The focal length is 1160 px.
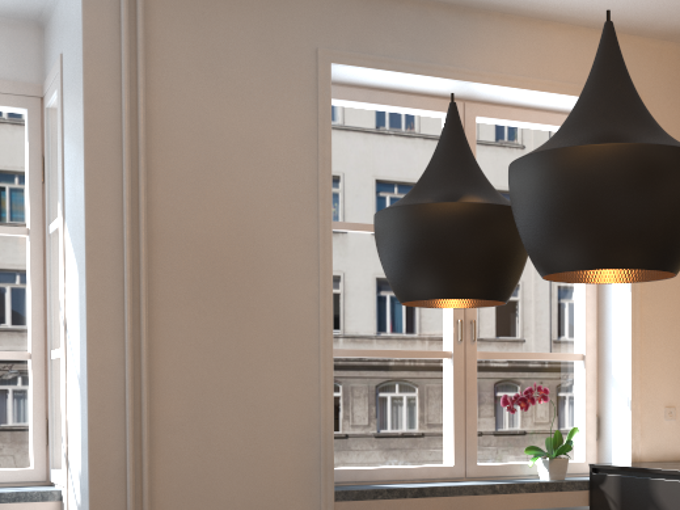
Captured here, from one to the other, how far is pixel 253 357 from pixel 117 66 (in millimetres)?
1155

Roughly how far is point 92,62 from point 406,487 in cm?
199

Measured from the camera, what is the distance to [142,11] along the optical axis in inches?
175

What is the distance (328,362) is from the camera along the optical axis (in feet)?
15.0

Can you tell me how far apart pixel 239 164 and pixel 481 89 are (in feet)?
3.83

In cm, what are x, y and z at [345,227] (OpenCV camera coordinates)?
(2, -11, 495)

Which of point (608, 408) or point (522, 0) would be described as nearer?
point (522, 0)

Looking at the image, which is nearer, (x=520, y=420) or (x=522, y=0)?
(x=522, y=0)

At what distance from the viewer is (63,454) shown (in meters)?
4.69

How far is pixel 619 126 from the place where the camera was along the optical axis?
7.45 ft

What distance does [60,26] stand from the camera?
4860 mm

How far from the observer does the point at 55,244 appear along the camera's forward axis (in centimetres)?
1442

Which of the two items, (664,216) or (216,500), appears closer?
(664,216)

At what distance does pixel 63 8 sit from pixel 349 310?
4803 cm

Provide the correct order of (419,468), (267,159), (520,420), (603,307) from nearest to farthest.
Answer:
(267,159), (419,468), (603,307), (520,420)

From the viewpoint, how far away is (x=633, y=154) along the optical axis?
7.16ft

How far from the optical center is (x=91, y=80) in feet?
14.4

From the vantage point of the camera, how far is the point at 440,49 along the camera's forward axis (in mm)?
4935

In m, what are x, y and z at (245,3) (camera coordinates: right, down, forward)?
(-0.35, -0.94, 4.64)

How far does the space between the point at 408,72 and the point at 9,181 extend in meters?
54.9

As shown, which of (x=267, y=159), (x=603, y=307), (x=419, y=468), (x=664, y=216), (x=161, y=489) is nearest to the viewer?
(x=664, y=216)

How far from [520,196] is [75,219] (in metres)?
2.56

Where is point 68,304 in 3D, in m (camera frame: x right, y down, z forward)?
(-1.05, 0.20, 4.63)
